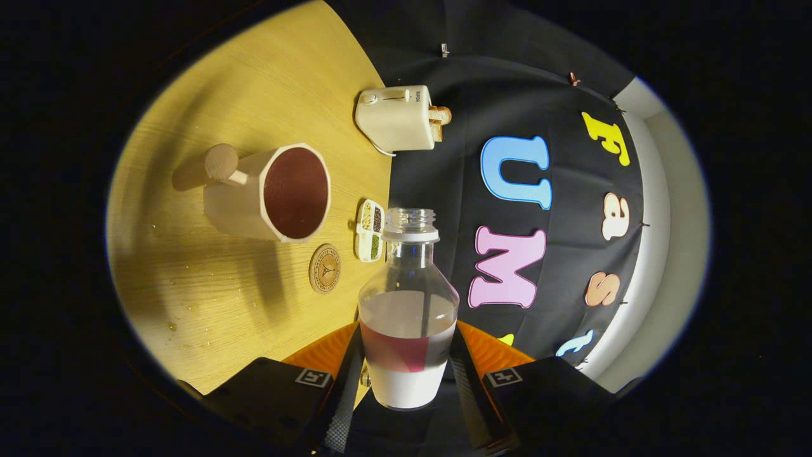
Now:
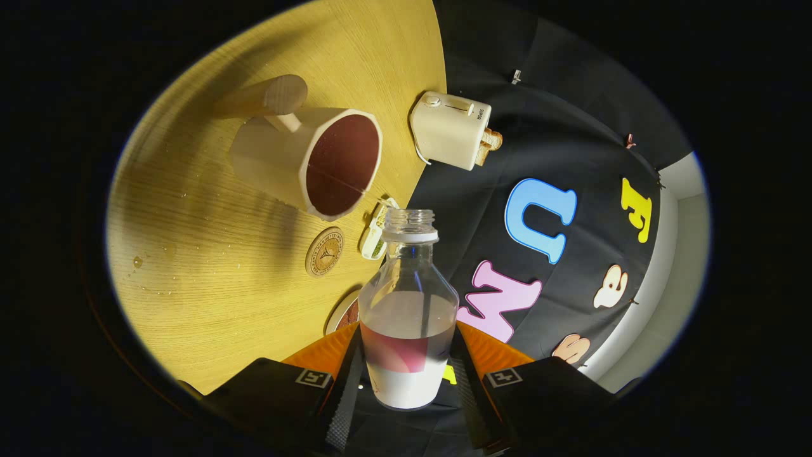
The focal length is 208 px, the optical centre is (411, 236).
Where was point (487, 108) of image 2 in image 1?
[423, 88]
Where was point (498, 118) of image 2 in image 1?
[444, 91]
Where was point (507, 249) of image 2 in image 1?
[498, 208]
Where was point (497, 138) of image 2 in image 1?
[445, 112]
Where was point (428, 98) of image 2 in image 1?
[365, 97]
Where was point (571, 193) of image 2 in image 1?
[538, 139]
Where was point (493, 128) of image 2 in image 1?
[438, 104]
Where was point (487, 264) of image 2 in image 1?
[484, 229]
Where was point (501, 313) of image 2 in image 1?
[516, 272]
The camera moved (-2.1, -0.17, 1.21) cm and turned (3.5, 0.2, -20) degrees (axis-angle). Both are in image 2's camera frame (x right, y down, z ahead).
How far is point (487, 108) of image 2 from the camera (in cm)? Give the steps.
In image 1: (423, 88)
Lens distortion: too large to triangulate
Depth by eye ≈ 31.9 cm
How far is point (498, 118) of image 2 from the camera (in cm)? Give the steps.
In image 1: (444, 91)
Lens distortion: too large to triangulate
Depth by eye ≈ 67.6 cm
